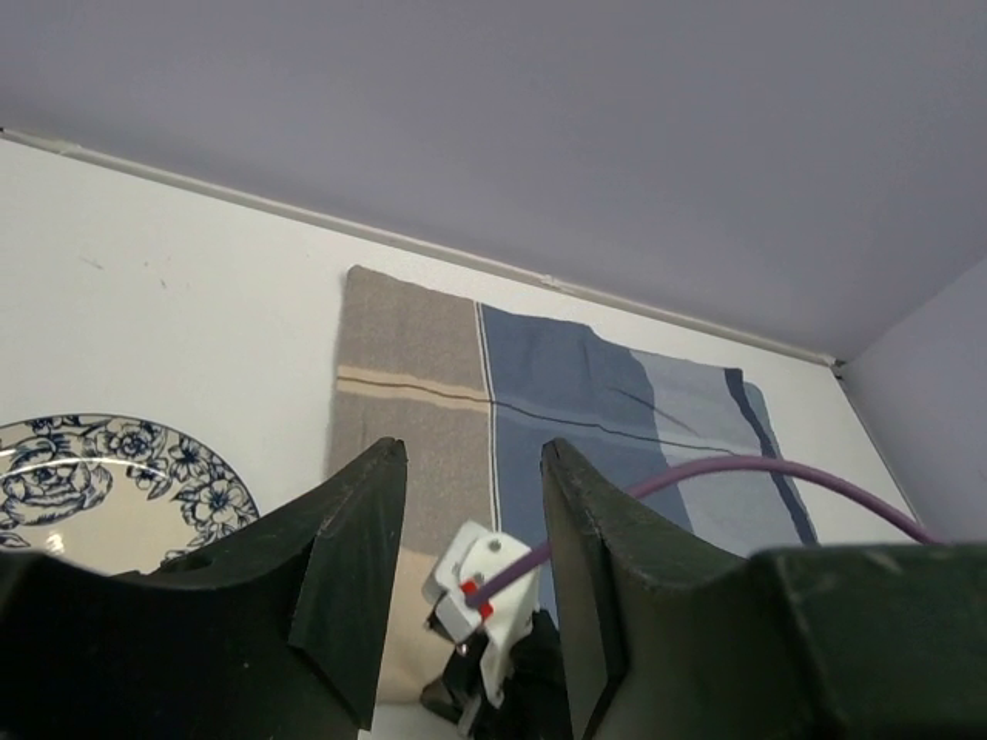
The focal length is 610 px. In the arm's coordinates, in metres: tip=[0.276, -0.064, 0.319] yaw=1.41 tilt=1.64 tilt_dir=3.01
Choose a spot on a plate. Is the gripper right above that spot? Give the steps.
Plate: pixel (117, 494)
Where the gripper would land: (285, 729)
Offset right in the image ≈ -0.139 m
Offset up in the image ≈ 0.125 m
Image right, in the arm's axes = (cos(yaw), sin(yaw)) = (cos(1.41), sin(1.41)) = (0.160, 0.987)
Image up, in the arm's axes = (-sin(yaw), cos(yaw)) = (-0.987, 0.160)
Move = offset right × image right + offset up × image up = -0.139 × (0.160, 0.987) + 0.125 × (-0.987, 0.160) = (-0.146, -0.117) m
Goal = tip + move = (0.276, -0.064) + (-0.146, -0.117) = (0.130, -0.181) m
Length of the move = √((-0.146)² + (-0.117)²) = 0.187 m
Lined up (within 0.02 m)? 0.187 ≥ 0.02, so no
